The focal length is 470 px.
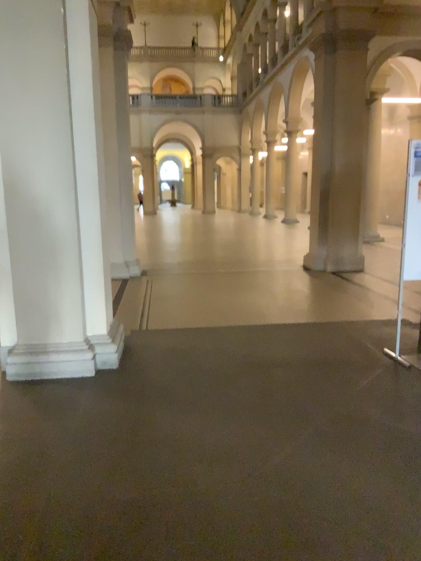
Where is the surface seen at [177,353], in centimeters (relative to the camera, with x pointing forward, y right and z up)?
(450, -31, -76)

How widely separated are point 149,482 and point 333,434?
1211 millimetres

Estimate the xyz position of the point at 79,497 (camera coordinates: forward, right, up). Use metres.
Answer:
(2.38, -0.67, -1.14)

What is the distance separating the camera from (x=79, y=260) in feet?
13.2

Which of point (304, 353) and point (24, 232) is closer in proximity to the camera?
point (24, 232)

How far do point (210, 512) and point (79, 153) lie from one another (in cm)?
289

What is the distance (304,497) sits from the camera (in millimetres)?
2359

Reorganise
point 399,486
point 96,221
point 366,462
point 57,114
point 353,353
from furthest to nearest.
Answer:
point 353,353 > point 96,221 > point 57,114 > point 366,462 > point 399,486

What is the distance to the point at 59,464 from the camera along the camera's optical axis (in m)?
2.67

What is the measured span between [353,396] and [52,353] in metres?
2.50

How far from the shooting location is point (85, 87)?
3.87 metres

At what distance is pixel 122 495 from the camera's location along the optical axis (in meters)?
2.40

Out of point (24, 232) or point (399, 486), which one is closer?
point (399, 486)

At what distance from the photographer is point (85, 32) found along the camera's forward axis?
3.84 meters

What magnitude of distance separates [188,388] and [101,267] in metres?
1.39

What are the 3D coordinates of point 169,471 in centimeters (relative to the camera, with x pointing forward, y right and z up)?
(261, -23, -110)

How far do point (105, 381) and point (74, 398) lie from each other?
36 cm

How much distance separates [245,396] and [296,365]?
78cm

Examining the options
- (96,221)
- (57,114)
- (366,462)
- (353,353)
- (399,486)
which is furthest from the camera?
(353,353)

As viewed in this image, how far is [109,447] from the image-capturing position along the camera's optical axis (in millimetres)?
2854

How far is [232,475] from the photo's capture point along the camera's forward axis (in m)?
2.56

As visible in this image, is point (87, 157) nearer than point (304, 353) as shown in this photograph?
Yes

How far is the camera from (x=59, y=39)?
3678mm
